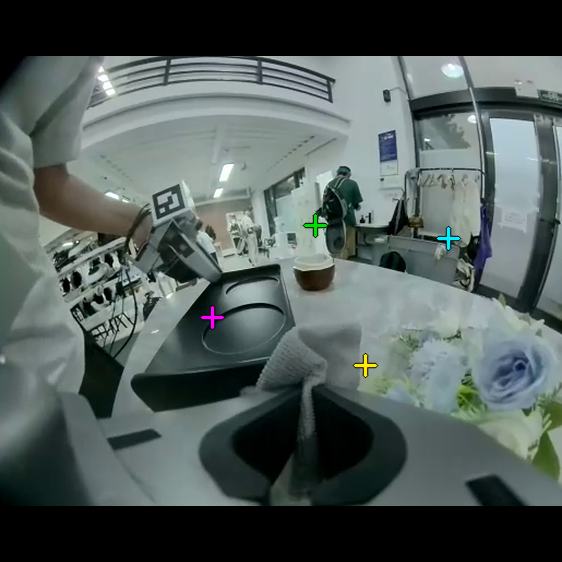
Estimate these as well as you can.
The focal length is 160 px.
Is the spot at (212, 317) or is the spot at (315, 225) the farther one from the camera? the spot at (315, 225)
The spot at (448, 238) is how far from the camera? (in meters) ~1.50 m
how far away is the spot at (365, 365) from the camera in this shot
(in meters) ~0.16 m
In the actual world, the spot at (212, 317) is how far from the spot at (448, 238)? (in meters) ~2.67 m
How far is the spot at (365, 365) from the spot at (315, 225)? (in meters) ~3.26 m
